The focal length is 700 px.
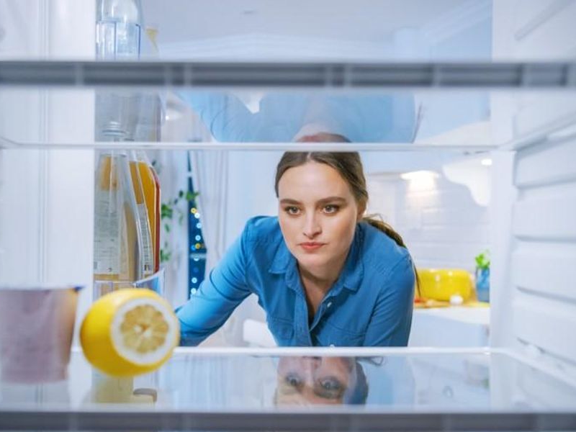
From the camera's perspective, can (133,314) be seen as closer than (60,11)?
Yes

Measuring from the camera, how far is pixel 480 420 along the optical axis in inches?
22.4

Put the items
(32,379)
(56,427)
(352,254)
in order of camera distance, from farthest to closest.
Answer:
(352,254) > (32,379) > (56,427)

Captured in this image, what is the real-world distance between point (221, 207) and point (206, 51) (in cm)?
98

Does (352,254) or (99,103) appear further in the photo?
(352,254)

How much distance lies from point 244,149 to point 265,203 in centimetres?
327

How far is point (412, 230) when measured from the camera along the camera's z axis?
385cm

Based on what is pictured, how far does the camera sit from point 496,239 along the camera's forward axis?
106cm

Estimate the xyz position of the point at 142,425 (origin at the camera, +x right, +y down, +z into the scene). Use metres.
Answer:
(-0.12, 0.17, 0.55)

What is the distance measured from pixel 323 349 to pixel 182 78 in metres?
0.57

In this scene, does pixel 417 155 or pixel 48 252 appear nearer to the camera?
pixel 48 252

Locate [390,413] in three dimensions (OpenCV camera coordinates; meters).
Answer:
(0.08, 0.16, 0.56)

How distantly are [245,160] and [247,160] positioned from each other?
0.01 m

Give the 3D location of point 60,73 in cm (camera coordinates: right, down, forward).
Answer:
(-19, -12, 57)

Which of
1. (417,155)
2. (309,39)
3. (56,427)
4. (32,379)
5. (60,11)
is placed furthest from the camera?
(309,39)

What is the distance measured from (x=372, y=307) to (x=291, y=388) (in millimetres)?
779

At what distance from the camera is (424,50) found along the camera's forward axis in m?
3.91

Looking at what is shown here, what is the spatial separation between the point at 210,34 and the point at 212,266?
140 cm

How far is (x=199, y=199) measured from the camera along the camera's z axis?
4.40m

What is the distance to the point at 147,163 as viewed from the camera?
1.21 meters

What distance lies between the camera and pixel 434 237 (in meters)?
3.74

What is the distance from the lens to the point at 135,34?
1155 mm

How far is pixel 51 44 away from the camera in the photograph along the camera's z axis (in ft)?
3.42
